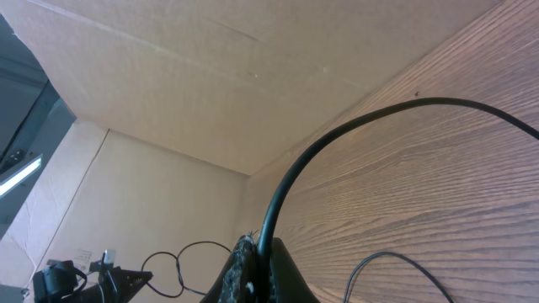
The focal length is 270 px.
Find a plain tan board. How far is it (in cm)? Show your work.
Pixel: (25, 242)
Endpoints: (29, 193), (65, 213)
Size in pixels = √((65 − 29)² + (213 − 193)²) = 41 px
Real size ≈ 15.0 cm
Depth = focal length × real size ÷ size in pixels = 270 × 15.0 ÷ 41 = 98.8 cm
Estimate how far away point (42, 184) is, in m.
1.072
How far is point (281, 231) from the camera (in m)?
0.761
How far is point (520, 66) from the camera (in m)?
0.300
